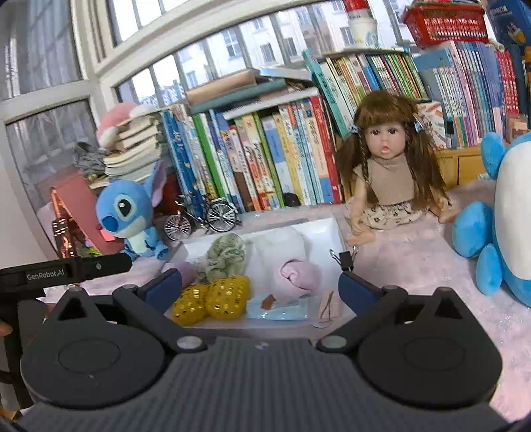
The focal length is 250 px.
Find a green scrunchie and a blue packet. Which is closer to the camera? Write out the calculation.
Green scrunchie: pixel (227, 258), depth ~ 36.4 cm
Blue packet: pixel (279, 311), depth ~ 27.6 cm
Comparison: 27.6 < 36.4
Closer: blue packet
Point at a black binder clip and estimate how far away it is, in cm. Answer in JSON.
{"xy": [345, 258], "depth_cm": 29.9}
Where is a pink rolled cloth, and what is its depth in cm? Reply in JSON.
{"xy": [297, 276], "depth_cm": 27.3}
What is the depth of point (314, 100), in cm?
43.0
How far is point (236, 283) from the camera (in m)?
0.314
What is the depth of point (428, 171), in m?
0.335
